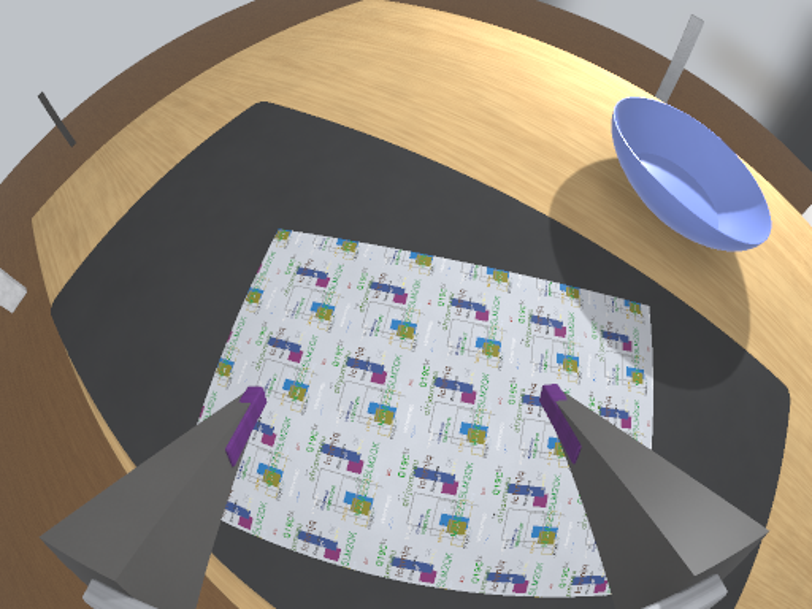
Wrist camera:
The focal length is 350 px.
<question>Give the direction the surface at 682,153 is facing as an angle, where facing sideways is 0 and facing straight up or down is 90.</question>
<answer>48°</answer>
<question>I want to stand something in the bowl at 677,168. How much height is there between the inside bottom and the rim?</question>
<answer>5 centimeters</answer>
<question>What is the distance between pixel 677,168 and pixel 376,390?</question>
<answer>40 centimeters</answer>
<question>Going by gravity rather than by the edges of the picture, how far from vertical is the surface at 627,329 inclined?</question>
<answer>90°</answer>
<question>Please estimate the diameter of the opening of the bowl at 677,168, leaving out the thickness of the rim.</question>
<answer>20 centimeters</answer>
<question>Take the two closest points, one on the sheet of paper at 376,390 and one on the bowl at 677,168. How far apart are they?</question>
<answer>7 centimeters</answer>
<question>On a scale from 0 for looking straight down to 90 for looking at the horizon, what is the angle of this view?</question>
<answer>26°</answer>
